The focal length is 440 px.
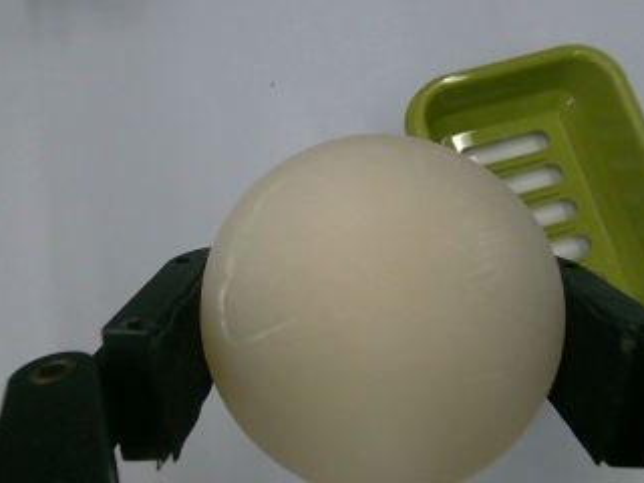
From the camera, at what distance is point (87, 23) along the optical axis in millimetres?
243

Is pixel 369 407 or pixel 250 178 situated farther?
pixel 250 178

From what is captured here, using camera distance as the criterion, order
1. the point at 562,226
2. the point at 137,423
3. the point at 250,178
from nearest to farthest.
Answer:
the point at 137,423 < the point at 562,226 < the point at 250,178

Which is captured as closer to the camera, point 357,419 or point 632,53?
point 357,419

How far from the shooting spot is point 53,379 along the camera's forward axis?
0.063 meters

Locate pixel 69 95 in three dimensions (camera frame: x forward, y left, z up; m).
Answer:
(0.232, 0.135, 0.078)

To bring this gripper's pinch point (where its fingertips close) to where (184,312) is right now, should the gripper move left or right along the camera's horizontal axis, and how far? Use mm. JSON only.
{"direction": "left", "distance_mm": 33}

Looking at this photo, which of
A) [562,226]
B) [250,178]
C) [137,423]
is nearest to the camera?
[137,423]

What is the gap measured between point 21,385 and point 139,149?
7.14 inches

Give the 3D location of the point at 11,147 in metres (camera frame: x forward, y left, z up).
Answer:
(0.227, 0.162, 0.049)

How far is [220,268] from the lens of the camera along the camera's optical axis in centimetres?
7.7

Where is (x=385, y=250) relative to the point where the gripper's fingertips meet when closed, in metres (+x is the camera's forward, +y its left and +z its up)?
(-0.040, -0.001, 0.007)

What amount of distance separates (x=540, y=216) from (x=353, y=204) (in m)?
0.154

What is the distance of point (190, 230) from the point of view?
211mm

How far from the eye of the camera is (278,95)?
224 mm

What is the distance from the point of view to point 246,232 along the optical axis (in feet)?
0.251

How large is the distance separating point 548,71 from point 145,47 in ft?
0.662

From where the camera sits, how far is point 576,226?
0.621ft

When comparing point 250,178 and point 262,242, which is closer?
point 262,242

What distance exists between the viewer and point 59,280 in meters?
0.210

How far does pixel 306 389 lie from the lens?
0.241 ft

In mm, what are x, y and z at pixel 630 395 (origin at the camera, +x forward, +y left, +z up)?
(65, -47, -23)

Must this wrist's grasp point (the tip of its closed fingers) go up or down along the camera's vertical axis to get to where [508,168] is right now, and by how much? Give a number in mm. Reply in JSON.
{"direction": "up", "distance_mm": 42}

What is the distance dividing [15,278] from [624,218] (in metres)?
0.280

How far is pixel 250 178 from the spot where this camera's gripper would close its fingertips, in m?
0.119

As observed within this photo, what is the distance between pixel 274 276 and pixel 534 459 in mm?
166

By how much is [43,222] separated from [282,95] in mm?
136
